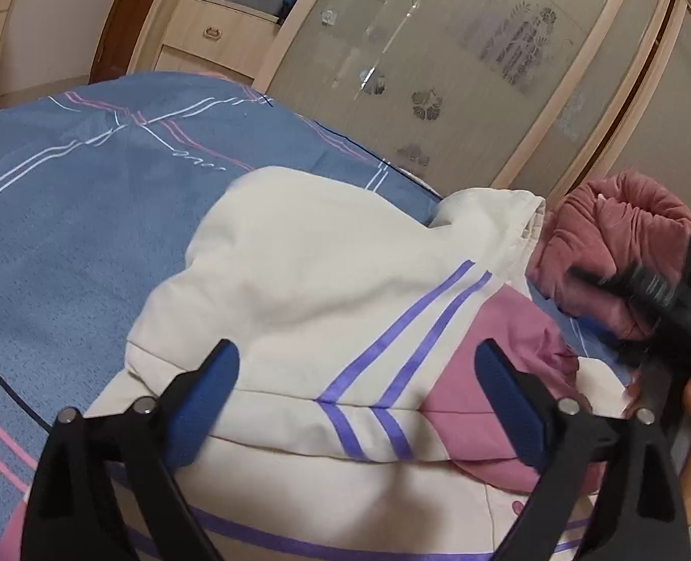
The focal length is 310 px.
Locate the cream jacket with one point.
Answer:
[313, 257]

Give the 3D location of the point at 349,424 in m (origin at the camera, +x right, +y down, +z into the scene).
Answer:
(0.002, 0.066, 0.132)

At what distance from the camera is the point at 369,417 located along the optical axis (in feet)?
0.449

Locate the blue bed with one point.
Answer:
[50,216]

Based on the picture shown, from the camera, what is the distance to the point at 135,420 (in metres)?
0.061

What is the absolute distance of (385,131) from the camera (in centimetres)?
77.0

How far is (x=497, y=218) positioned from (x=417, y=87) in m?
0.532

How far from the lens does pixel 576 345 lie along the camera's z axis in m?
0.542

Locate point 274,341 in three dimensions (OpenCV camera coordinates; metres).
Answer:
(-0.032, 0.028, 0.138)

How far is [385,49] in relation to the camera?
0.638 m

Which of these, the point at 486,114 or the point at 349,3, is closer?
the point at 349,3

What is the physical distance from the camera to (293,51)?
0.659m

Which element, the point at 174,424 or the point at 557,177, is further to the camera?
the point at 557,177

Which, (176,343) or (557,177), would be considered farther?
(557,177)

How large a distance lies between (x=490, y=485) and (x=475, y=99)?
858 mm

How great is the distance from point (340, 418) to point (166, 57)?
45.17 inches

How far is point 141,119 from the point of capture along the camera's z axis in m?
0.272

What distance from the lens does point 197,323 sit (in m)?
0.119

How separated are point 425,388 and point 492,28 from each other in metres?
0.896
